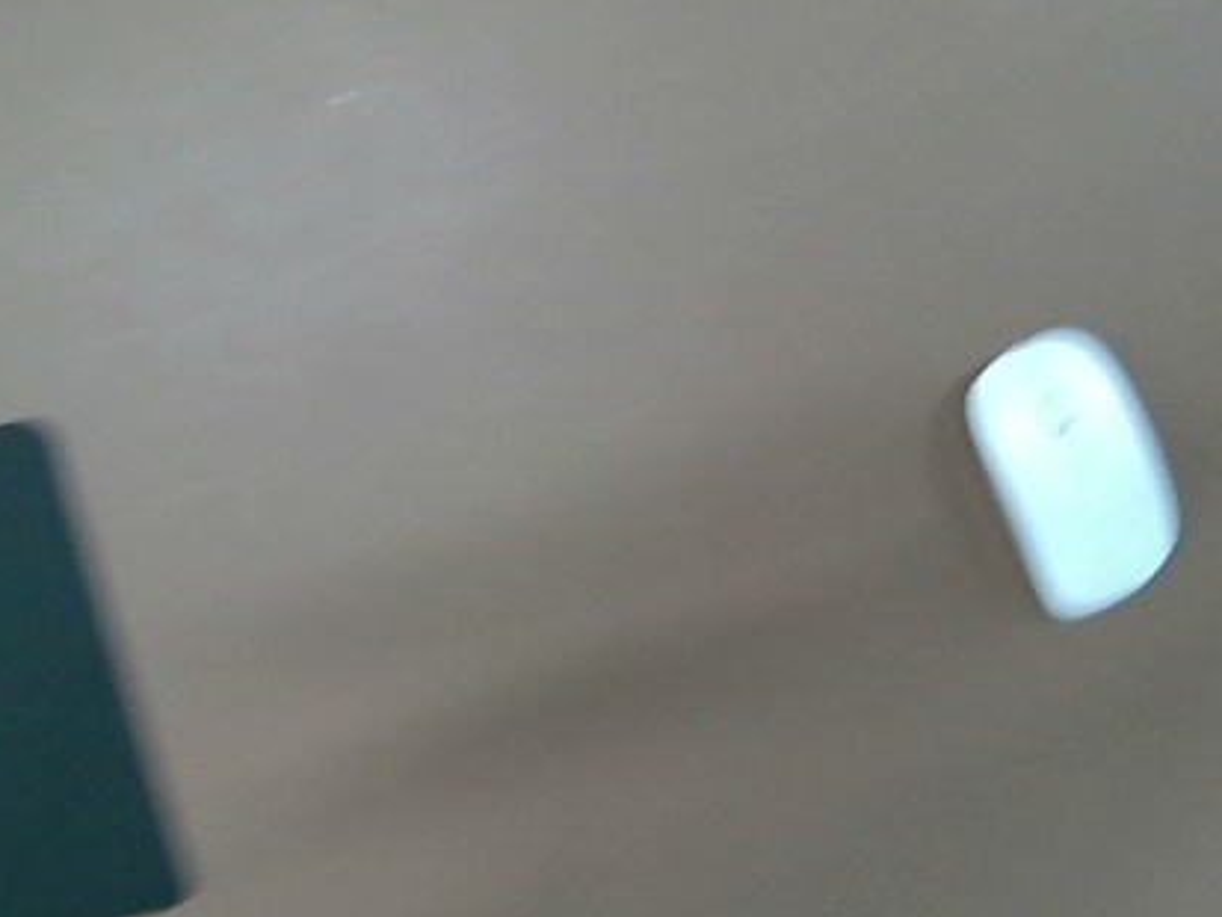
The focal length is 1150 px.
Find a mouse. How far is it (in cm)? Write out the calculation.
Location: (1060, 424)
Edge pixels: (1025, 342), (1129, 597)
Apparent span = sqrt((1129 - 1025)^2 + (597 - 342)^2) = 275 px
Physical span: about 11.2 cm
Distance = focal length * physical span / apparent span = 1150 * 11.2 / 275 = 46.8 cm
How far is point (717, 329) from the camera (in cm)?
44.9
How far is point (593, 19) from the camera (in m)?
0.426
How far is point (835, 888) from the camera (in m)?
0.495
